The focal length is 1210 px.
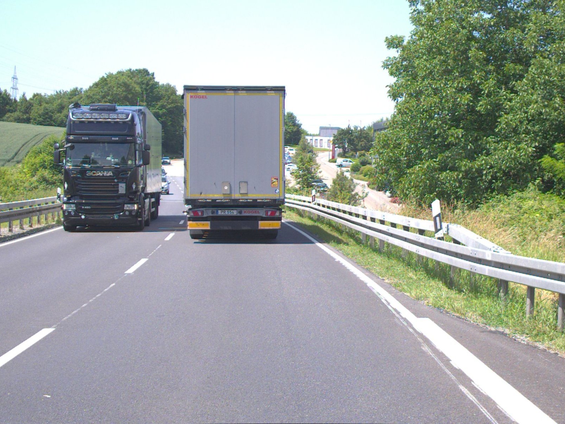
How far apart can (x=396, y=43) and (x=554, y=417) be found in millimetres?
40978

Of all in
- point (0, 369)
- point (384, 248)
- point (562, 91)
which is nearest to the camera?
point (0, 369)

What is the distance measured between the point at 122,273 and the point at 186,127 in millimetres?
9171

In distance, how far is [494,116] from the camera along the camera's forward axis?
1816 inches

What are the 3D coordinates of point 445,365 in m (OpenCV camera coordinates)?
(1.43, 1.34, 10.65)

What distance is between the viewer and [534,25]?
4621 centimetres

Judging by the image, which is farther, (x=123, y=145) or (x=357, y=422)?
(x=123, y=145)

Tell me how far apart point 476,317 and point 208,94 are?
54.3ft

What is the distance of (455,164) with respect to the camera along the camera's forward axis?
155 ft

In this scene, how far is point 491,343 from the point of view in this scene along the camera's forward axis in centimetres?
1211

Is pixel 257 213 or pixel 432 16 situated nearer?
pixel 257 213

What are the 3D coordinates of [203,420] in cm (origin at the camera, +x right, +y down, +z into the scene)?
(-53, 139, 811)

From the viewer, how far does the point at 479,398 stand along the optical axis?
29.8 feet

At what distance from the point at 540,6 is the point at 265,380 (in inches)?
1653

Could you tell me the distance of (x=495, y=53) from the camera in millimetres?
45124

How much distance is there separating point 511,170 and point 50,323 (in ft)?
106

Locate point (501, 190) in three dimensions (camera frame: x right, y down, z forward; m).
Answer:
(8.67, -0.83, 47.71)

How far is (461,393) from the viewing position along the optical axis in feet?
30.3

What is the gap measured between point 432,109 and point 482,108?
218cm

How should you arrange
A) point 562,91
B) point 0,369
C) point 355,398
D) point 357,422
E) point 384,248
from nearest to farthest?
point 357,422, point 355,398, point 0,369, point 384,248, point 562,91

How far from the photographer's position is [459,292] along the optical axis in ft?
58.0

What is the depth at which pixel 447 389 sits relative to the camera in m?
9.52

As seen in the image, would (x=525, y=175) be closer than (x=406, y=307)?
No
